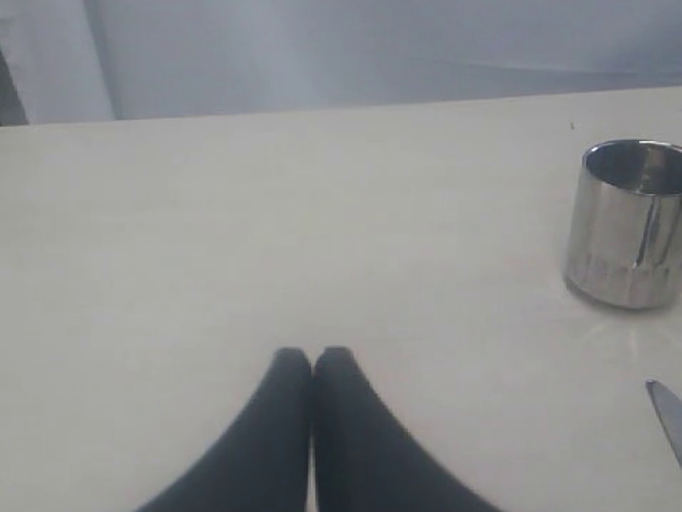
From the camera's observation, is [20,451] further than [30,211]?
No

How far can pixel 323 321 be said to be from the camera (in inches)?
16.54

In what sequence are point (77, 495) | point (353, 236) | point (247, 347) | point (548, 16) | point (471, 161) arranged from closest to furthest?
point (77, 495) < point (247, 347) < point (353, 236) < point (471, 161) < point (548, 16)

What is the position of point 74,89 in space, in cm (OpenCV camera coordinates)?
(-31.1, -19.5, 80.7)

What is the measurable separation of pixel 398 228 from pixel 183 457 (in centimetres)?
22.7

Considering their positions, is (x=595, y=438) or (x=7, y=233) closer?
(x=595, y=438)

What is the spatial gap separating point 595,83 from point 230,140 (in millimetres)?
474

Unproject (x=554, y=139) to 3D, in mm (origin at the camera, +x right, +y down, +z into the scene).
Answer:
(185, -102, 615)

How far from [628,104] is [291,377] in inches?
25.83

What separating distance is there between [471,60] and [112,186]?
47.8cm

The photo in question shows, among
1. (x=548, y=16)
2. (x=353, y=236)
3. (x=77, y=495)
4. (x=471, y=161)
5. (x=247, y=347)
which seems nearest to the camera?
(x=77, y=495)

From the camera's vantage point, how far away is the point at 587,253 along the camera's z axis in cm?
41.2

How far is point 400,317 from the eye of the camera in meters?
0.420

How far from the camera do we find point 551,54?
0.844 m

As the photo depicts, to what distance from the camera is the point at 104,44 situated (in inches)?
31.87

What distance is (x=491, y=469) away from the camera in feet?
1.085

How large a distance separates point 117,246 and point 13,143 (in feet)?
0.778

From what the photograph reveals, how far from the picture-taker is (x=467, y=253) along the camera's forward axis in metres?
0.472

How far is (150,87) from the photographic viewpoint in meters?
0.851

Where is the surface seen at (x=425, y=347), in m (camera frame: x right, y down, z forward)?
(0.047, 0.051, 0.398)

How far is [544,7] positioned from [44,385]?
0.681 m

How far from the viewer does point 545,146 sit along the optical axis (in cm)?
60.5

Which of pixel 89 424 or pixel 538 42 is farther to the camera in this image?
pixel 538 42
